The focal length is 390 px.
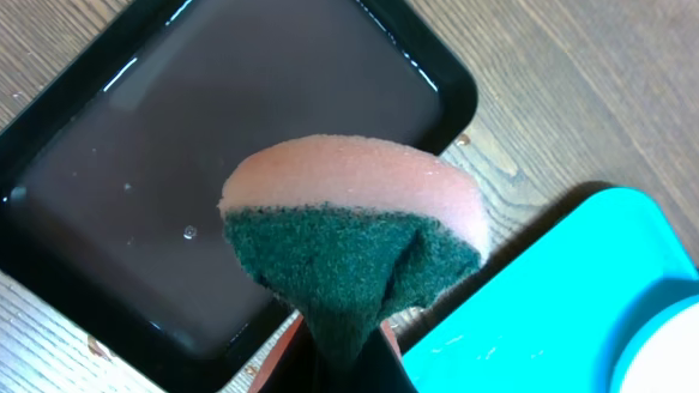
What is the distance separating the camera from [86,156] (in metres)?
0.240

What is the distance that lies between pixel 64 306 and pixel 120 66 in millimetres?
147

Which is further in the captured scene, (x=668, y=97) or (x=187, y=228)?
(x=668, y=97)

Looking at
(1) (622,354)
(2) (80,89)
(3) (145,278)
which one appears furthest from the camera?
(1) (622,354)

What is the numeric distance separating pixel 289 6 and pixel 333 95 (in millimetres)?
65

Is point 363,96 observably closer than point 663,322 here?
Yes

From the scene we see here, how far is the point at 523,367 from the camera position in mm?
323

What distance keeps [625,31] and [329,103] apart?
248 millimetres

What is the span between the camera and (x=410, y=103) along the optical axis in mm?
278

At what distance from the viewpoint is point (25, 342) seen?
0.249 meters

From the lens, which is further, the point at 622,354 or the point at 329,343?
the point at 622,354

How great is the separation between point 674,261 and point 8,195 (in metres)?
0.495

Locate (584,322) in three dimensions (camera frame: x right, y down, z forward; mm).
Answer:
(197, 106, 330)

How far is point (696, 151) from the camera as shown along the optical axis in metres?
0.338

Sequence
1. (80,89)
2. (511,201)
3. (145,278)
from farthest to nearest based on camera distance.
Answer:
(511,201) → (145,278) → (80,89)

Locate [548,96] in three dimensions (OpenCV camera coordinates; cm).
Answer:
(15.5, -7.8, 30.5)

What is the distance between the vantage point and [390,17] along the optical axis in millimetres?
259

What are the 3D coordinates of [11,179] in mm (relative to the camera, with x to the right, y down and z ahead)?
(-206, -11, 228)

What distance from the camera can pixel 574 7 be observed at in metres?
0.302

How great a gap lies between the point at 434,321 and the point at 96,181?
0.854 ft

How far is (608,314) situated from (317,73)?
0.311 m

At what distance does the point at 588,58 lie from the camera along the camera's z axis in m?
0.309

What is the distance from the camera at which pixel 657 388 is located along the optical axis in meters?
0.341
